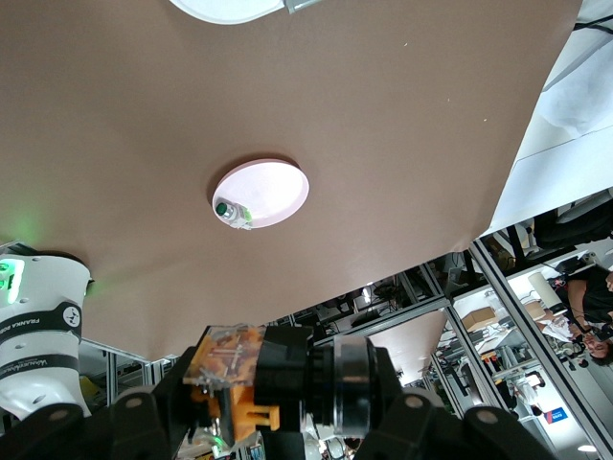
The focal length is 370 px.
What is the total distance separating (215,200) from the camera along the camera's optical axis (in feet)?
2.19

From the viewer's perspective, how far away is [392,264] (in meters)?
1.19

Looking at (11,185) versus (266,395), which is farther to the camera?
(11,185)

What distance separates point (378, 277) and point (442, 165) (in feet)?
1.72

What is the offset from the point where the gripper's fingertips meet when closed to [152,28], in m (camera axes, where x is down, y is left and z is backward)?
(-0.295, 0.167, -0.252)

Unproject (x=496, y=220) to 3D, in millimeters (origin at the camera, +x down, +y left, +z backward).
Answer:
(-43, -608, -1201)

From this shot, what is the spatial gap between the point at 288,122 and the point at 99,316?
0.69 meters

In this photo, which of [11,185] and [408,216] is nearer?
[11,185]

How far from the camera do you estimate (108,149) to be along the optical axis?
528 millimetres

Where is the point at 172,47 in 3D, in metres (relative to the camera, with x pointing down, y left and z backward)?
(-0.223, 0.164, -0.441)

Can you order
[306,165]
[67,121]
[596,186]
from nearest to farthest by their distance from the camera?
[67,121] < [306,165] < [596,186]

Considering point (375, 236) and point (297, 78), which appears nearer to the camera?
point (297, 78)

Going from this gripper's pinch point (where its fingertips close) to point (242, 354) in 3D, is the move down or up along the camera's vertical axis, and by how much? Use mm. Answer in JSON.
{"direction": "up", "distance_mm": 19}

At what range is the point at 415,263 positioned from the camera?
1244mm

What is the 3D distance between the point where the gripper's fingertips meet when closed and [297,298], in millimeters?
1033

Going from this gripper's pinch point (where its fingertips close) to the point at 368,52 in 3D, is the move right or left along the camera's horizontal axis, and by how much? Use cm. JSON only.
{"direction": "right", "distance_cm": 9.4}

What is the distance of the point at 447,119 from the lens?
0.70m

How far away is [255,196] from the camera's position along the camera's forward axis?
70.2 centimetres

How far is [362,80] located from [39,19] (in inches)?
15.93

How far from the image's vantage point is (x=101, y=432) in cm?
10.4

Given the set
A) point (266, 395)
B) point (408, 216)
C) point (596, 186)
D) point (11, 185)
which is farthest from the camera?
point (596, 186)

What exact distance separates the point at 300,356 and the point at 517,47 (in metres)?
0.68

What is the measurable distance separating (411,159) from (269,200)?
305 mm

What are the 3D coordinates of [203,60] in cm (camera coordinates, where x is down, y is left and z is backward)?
(-21.9, 13.4, -46.6)

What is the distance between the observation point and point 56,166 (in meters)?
0.53

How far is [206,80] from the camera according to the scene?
488 mm

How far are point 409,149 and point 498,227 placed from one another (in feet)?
2.27
